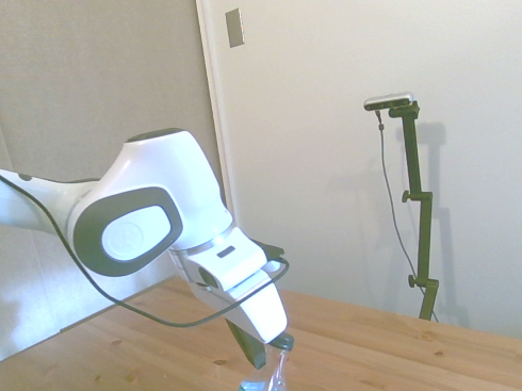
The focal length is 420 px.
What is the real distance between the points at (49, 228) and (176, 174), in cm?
17.3
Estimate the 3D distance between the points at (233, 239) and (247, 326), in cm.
10.5
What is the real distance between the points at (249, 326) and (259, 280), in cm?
6.4
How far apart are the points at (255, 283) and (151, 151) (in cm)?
17.8
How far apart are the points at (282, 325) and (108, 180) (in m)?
0.244
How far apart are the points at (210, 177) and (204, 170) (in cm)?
1.2
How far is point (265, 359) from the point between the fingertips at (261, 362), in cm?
1.1
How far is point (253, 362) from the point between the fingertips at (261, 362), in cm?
1.5
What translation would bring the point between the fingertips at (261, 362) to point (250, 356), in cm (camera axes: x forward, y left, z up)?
-1.6, 1.5, 1.4
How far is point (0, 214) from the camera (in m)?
0.454
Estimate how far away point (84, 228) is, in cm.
40.2
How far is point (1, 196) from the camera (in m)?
0.451
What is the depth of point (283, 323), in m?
0.473
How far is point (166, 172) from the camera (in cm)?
44.0
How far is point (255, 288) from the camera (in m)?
0.457
